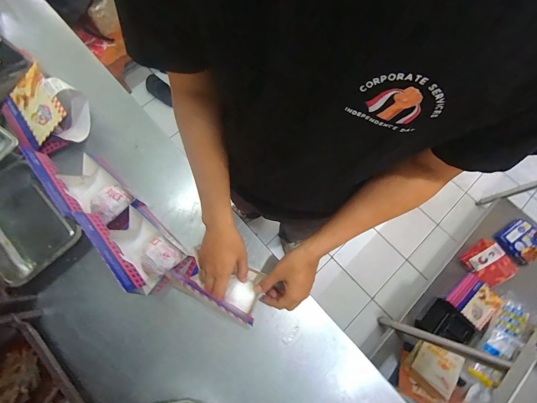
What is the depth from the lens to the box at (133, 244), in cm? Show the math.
Edges: (72, 212), (196, 266)
True size parallel to the image plane ≈ 27.4 cm
Size in pixels = √((196 − 72)² + (266 − 212)²) = 135 px
Focal length ≈ 250 px
Distance from the camera = focal length × true size / size in pixels = 250 × 27.4 / 135 = 50.7 cm
